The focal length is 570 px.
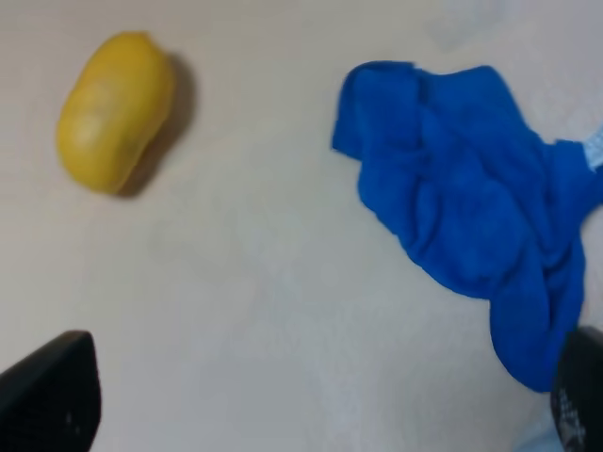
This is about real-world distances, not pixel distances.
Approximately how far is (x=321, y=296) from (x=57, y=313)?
0.193 meters

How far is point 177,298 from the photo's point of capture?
1.389ft

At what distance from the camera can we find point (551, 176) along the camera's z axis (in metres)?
0.420

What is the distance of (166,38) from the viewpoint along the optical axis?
0.462m

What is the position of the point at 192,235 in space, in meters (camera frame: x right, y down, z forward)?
(-0.081, 0.010, 0.432)

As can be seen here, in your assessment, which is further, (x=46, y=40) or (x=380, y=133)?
(x=46, y=40)

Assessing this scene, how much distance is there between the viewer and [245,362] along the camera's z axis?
16.35 inches

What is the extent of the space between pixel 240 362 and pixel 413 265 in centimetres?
14.6

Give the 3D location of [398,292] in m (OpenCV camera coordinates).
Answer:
(0.072, 0.052, 0.426)

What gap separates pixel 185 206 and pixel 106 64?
114 millimetres

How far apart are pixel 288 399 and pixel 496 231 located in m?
0.187

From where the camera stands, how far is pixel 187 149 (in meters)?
0.445

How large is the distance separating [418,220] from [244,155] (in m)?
0.142

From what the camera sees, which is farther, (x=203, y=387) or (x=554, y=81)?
(x=554, y=81)

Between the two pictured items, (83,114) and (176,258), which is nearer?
(83,114)

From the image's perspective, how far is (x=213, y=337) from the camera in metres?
0.418

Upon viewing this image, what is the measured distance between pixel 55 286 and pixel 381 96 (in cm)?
27.3

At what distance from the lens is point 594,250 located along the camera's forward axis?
0.434m

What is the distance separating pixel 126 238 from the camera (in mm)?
432

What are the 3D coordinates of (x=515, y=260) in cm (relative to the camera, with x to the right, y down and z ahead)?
(14.5, 2.5, 38.9)

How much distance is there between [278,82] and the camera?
0.455 metres
